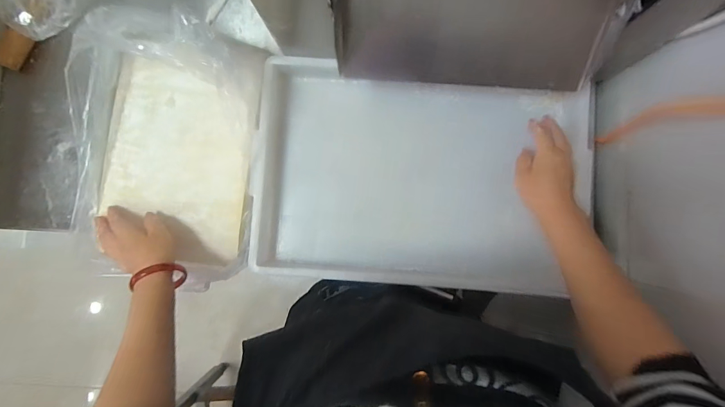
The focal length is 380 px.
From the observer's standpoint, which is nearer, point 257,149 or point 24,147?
point 257,149

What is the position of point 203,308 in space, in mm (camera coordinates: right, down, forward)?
(-533, 353, 1272)

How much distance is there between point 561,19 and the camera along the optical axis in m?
0.40

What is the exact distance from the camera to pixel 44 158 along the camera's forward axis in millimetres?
565

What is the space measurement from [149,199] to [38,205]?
0.641 ft

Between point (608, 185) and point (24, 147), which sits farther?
point (24, 147)

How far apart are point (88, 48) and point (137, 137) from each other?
0.12 metres

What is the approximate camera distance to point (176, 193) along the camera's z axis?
52.3 cm

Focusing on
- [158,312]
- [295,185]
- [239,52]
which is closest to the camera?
[158,312]

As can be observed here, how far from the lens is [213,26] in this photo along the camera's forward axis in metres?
0.56

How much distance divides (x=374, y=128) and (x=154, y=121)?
0.31 meters

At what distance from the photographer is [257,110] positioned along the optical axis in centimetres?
50.6

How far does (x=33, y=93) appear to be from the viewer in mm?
583

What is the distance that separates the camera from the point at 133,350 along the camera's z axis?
0.38 metres

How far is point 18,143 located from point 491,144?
70.6 centimetres

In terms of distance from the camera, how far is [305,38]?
55.4 centimetres

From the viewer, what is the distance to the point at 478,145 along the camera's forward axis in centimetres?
52.1

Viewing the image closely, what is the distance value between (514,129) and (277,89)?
0.33m

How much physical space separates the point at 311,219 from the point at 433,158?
0.641 ft

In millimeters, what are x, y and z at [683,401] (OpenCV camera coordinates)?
(221, 136, 259)

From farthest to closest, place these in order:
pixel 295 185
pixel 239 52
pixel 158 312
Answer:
pixel 295 185
pixel 239 52
pixel 158 312

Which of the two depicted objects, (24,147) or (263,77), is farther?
(24,147)

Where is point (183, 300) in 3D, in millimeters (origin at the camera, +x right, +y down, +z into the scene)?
(-590, 321, 1251)
